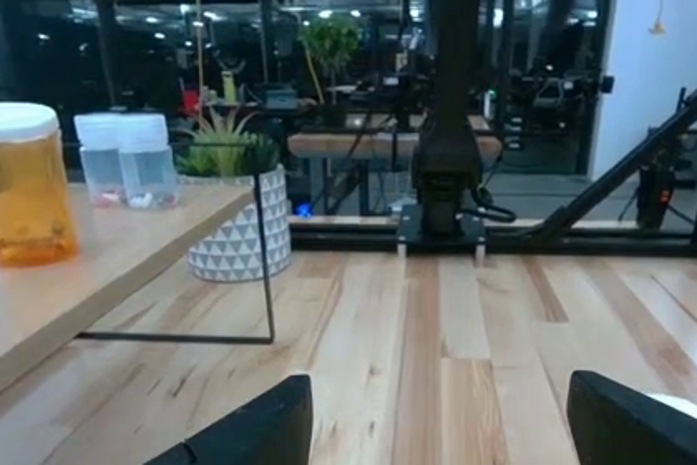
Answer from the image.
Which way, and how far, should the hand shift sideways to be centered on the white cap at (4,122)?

19.1 centimeters to the left or so.

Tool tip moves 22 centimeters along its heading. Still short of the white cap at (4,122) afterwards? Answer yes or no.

no

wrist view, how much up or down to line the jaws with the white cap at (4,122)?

Around 5.1 centimeters up, I think.

